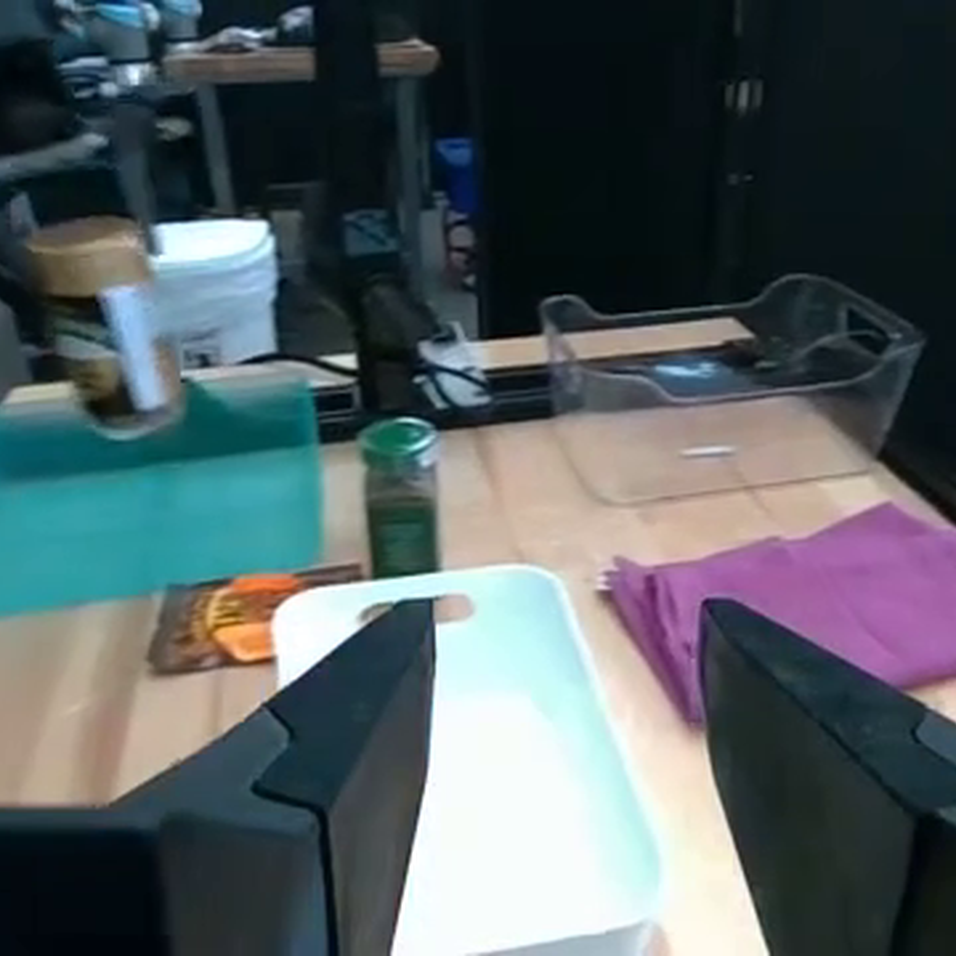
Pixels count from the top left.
How far are the gripper fingertips from the jar at (x=126, y=335) (centimetres)? Tell me briefly. -> The distance separating the jar at (x=126, y=335) from the fingertips is 40.4 centimeters.
